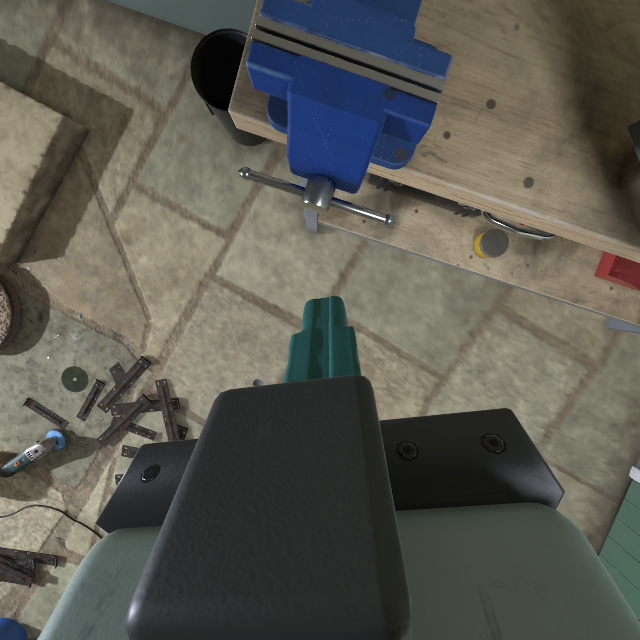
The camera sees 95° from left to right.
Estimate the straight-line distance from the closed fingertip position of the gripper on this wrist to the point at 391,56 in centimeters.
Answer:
20.2

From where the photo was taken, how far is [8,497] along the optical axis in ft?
4.350

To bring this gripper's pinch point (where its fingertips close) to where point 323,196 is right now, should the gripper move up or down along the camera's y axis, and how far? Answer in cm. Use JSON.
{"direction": "up", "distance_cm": 11.9}

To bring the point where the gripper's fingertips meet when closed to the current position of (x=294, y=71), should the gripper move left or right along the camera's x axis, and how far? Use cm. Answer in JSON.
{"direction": "left", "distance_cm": 2.2}

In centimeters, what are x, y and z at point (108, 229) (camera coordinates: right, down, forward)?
(-87.5, -37.4, 121.0)

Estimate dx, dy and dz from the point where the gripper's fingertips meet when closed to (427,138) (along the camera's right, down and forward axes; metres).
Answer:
(0.119, -0.208, 0.177)

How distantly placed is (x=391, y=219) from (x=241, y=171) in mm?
156

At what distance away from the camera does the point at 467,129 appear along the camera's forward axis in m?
0.335

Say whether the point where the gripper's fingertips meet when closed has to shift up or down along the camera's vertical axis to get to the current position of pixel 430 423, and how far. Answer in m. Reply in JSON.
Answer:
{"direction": "down", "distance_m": 0.024}

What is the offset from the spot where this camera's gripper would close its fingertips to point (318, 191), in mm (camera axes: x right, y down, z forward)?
(-6, -123, 123)

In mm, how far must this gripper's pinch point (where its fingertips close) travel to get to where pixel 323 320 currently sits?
26

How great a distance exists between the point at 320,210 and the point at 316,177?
3.0cm

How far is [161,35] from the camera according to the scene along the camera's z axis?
1.138m

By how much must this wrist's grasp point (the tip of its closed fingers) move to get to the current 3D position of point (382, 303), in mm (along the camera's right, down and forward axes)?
(264, -71, 1098)

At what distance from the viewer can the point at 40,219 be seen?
3.935ft

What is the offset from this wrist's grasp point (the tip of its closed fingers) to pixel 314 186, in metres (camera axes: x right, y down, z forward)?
(-0.009, -0.128, 0.123)

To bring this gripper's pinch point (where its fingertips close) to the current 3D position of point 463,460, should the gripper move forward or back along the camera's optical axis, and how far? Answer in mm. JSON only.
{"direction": "back", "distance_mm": 98}

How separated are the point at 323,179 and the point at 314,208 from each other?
0.092ft

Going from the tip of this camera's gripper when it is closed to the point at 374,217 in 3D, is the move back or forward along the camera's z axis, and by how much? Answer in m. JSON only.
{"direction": "forward", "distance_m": 0.137}

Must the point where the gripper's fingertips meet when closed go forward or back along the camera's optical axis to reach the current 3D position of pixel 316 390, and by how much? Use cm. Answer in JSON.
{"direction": "back", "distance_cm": 10.5}
